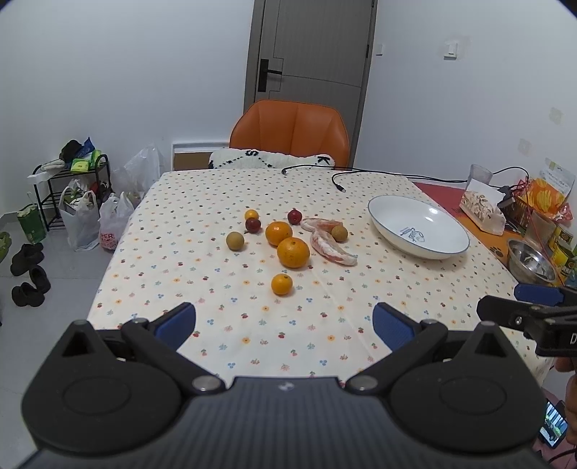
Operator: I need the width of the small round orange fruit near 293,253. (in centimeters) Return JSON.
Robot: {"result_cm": 4.3}
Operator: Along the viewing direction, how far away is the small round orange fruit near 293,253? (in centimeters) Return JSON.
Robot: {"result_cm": 34.7}
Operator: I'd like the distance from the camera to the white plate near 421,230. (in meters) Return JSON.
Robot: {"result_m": 0.489}
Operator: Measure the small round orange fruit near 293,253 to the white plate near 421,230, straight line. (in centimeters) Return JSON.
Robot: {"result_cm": 30.0}
